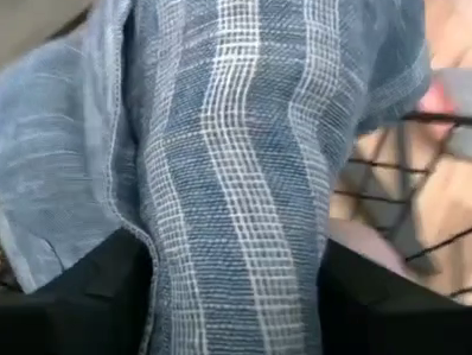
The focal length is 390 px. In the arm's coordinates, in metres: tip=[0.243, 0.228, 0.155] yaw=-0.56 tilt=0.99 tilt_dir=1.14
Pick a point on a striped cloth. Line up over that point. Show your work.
Striped cloth: pixel (231, 240)
Spot straight below the gripper: (215, 228)
Offset right in the picture ≈ 0.006 m
Offset up in the picture ≈ -0.019 m
Picture right, in the arm's axes = (cos(yaw), sin(yaw)) = (cos(-0.56), sin(-0.56)) = (0.847, -0.531)
Picture up, in the arm's axes = (-sin(yaw), cos(yaw)) = (0.531, 0.847)
Move = offset right · picture right + offset up · picture up = 0.006 · (0.847, -0.531) + (-0.019) · (0.531, 0.847) = (-0.005, -0.019) m
New position = tip + move = (0.243, 0.228) + (-0.005, -0.019) = (0.238, 0.209) m
Distance to move = √((-0.005)² + (-0.019)²) = 0.01965 m
Lined up before the move (within 0.02 m)? 0.01965 < 0.02, so yes
